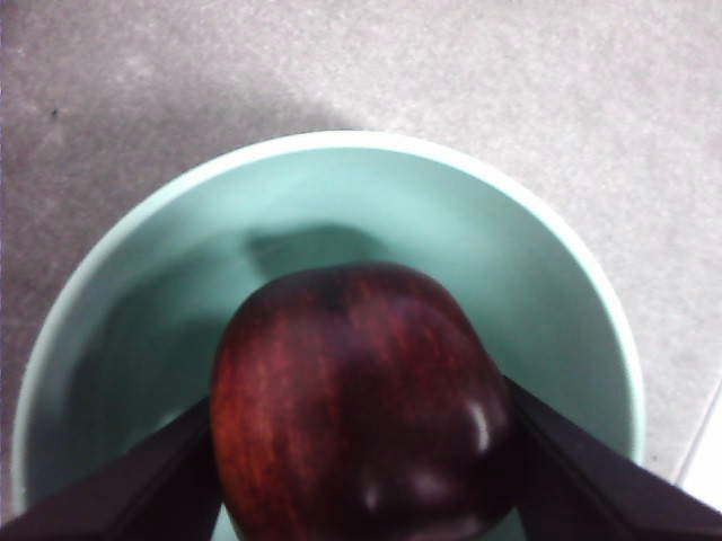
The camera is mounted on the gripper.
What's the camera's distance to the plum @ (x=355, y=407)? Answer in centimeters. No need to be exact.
Close to 8 cm.
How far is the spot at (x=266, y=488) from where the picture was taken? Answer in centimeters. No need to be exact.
Maybe 8 cm.
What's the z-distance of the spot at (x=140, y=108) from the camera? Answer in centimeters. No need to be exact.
About 15 cm from the camera.
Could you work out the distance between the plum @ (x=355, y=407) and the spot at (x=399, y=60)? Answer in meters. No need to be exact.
It comes to 0.12 m.
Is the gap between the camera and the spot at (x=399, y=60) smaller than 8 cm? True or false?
false
